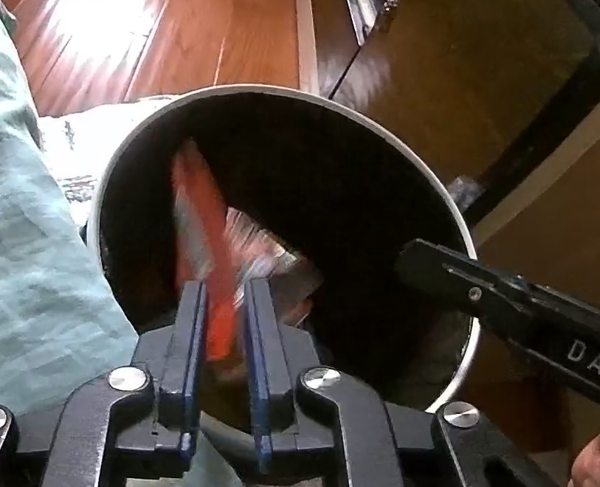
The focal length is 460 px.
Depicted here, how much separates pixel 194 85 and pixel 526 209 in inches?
29.42

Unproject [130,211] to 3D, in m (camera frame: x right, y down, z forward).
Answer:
(-0.084, -0.015, 0.216)

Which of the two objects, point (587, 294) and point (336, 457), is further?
point (587, 294)

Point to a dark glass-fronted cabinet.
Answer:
(485, 18)

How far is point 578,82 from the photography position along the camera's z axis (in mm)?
256

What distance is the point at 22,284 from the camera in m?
0.114

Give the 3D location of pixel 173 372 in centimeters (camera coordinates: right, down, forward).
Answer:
(-2.3, 2.5, 8.3)

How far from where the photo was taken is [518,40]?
0.312m

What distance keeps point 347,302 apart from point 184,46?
826 mm

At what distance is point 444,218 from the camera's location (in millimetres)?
261

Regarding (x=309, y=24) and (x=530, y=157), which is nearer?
(x=530, y=157)

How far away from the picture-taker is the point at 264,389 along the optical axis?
8.2cm

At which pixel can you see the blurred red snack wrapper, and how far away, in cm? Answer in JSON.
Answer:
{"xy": [201, 232], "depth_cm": 11.8}

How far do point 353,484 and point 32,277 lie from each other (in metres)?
0.105

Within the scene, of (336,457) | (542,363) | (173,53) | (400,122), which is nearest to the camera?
(336,457)

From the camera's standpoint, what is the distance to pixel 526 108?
30.5 cm

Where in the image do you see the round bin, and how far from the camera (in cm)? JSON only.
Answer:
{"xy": [124, 173], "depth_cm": 19.9}

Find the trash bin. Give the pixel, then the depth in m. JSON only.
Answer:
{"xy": [452, 209], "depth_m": 0.258}

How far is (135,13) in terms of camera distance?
0.932m

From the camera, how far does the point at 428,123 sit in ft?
1.445

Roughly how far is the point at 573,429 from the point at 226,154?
3.017ft
